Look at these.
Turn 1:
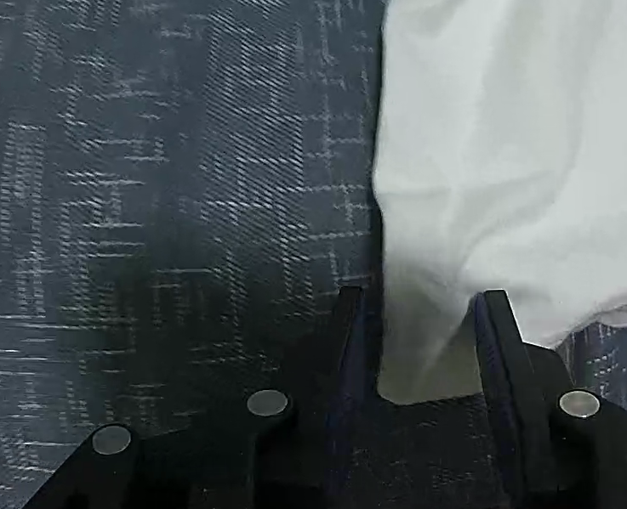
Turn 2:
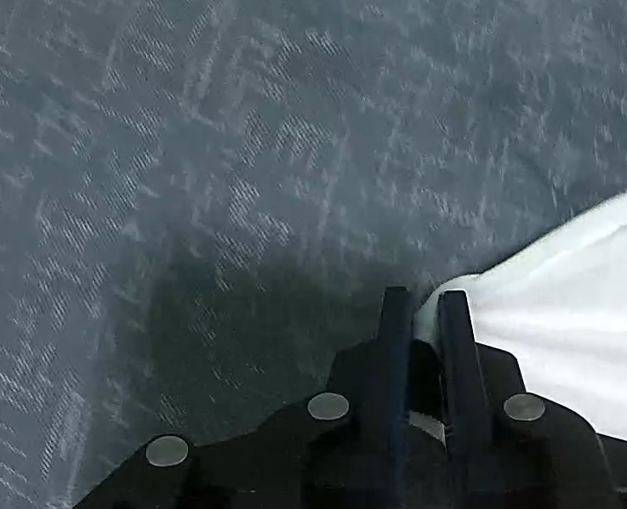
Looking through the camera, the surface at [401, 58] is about 20 cm away.
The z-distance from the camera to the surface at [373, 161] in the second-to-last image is 15 cm.
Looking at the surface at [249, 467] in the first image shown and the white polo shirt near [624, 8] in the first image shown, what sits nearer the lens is the surface at [249, 467] in the first image shown.
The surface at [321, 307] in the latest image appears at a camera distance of 17 cm.
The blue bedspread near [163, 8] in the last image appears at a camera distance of 19 cm.
